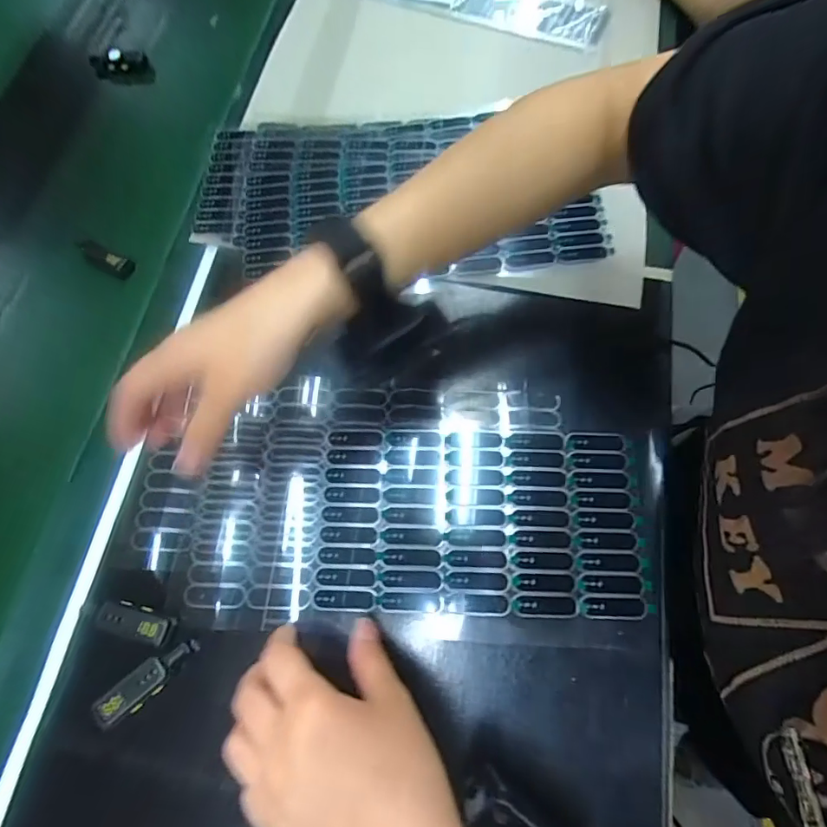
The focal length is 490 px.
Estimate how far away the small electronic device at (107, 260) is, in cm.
40.9
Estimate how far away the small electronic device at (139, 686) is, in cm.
28.7
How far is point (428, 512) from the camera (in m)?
0.32
